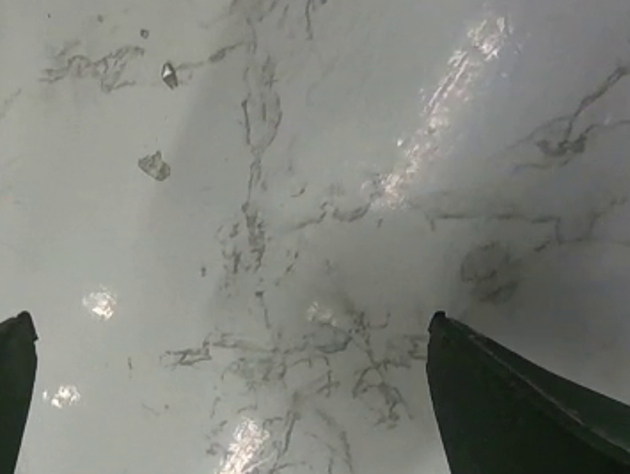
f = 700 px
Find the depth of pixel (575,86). 14.0cm
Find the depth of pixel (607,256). 14.3cm
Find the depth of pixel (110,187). 19.8cm
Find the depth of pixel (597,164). 14.1cm
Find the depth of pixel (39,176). 21.1cm
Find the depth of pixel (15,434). 13.1cm
